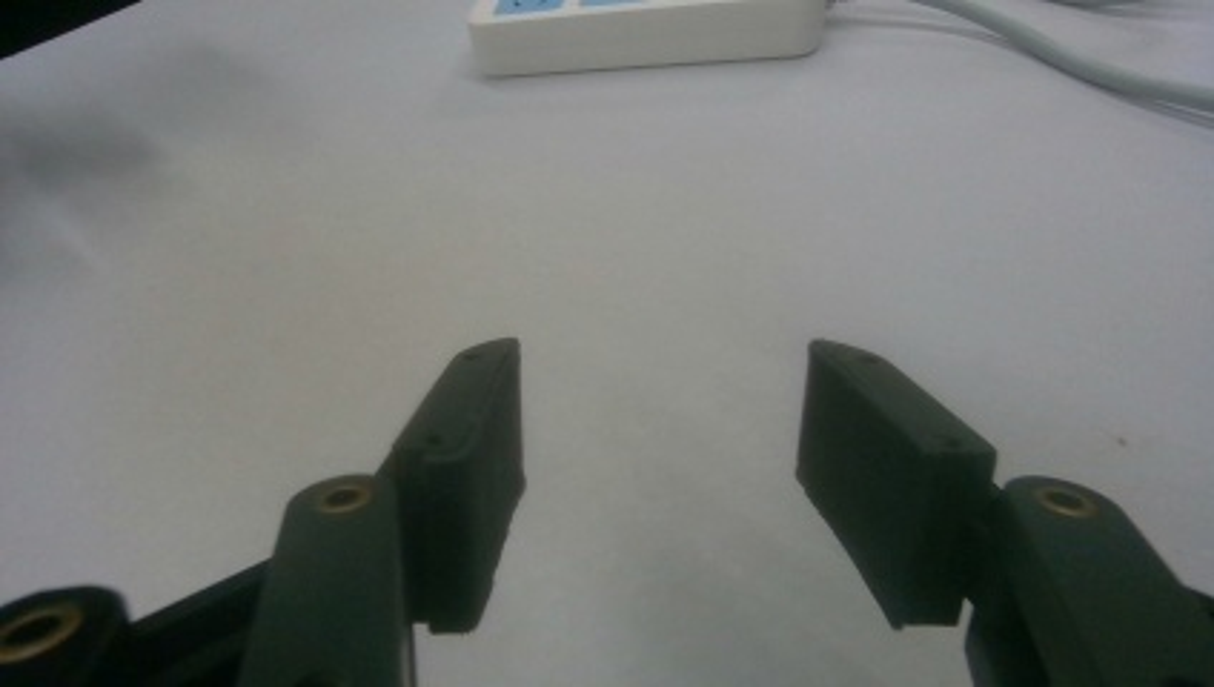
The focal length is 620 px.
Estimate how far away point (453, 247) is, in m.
0.237
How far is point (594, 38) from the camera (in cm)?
28.8
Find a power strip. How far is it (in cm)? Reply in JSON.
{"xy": [536, 35], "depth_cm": 29.1}
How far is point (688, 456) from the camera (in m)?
0.171
